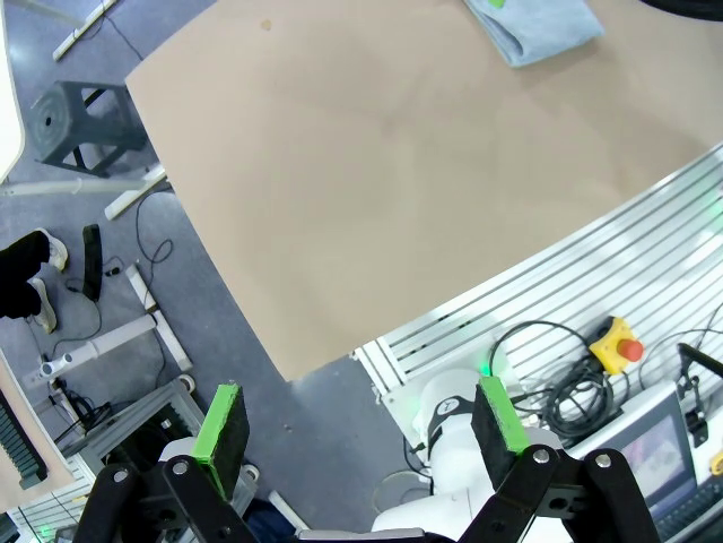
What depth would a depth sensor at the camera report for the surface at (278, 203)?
57.8 cm.
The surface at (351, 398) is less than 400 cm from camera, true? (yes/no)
Yes.
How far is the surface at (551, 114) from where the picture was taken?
50.3 cm.
